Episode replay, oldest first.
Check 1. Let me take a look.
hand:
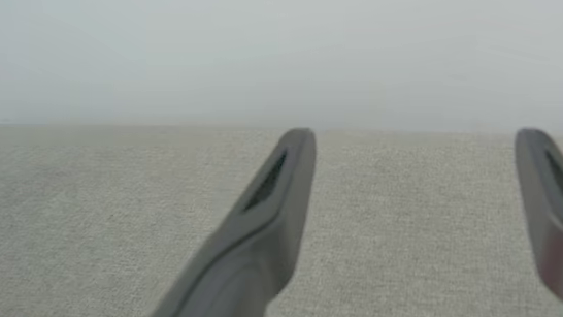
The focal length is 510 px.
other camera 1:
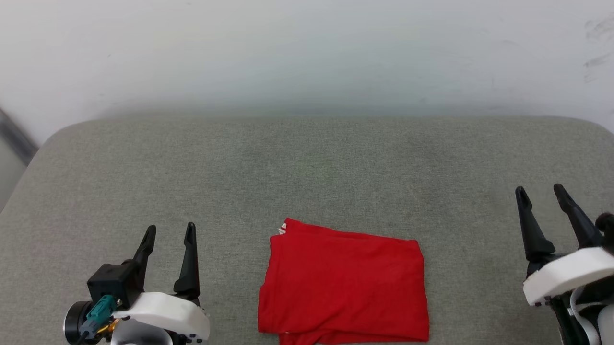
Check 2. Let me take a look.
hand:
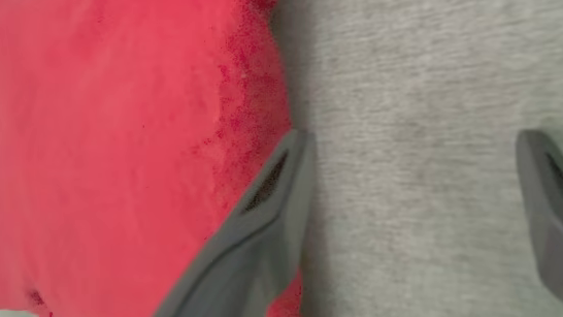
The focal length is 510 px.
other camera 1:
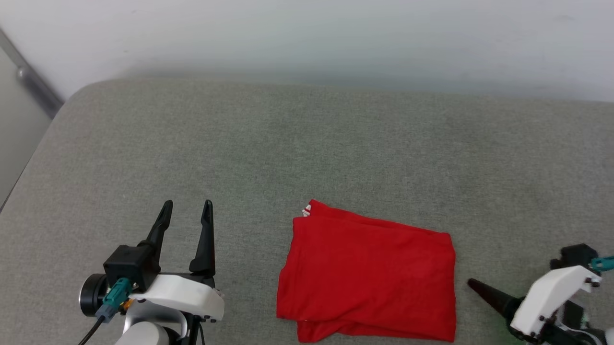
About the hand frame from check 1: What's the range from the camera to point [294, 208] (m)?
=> 0.092
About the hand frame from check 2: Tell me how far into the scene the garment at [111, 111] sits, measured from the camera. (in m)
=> 0.169
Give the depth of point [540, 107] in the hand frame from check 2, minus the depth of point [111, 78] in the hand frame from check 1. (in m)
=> -0.706
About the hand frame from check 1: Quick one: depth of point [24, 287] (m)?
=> 0.388
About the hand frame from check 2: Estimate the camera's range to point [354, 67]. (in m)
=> 0.130
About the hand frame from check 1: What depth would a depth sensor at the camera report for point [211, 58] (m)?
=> 0.718
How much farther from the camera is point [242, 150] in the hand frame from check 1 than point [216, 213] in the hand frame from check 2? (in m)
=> 0.362
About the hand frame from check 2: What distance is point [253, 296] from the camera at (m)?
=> 0.080
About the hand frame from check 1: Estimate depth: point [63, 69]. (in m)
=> 0.826
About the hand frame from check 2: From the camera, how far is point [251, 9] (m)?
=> 0.136
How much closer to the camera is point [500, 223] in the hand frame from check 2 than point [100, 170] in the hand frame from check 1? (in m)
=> 0.408
